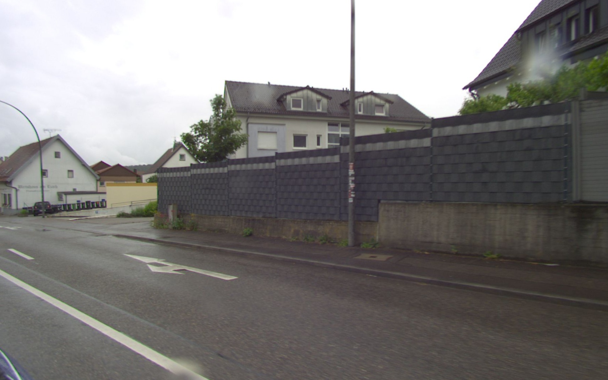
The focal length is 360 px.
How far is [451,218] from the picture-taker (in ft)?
25.4

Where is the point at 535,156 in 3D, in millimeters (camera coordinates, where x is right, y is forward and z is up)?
(4355, 6816, 612)

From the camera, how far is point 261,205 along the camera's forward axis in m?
11.9

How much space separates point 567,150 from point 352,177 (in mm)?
4400

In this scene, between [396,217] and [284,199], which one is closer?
[396,217]

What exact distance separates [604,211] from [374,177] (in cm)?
449

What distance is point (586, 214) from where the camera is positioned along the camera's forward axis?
6.34m

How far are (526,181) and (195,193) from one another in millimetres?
11517

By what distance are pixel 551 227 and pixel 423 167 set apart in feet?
8.75

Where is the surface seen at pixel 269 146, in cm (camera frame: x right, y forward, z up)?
(-251, 2565, 302)

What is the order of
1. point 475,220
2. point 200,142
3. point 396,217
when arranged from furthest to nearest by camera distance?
point 200,142, point 396,217, point 475,220

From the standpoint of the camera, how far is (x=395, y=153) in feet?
28.5

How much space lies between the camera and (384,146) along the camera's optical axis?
8864 mm

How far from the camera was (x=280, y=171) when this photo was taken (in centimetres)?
1121

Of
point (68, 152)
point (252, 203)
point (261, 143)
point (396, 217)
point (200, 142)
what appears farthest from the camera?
point (68, 152)

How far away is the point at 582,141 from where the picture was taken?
642 centimetres

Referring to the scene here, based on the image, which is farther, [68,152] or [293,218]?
[68,152]

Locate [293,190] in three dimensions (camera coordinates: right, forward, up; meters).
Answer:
(-0.33, 10.85, -0.02)

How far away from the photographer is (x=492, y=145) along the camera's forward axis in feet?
24.0

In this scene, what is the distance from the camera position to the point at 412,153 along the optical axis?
27.6 ft

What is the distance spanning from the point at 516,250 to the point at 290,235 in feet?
19.3

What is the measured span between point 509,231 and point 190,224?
36.7 ft

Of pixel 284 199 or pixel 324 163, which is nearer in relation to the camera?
pixel 324 163
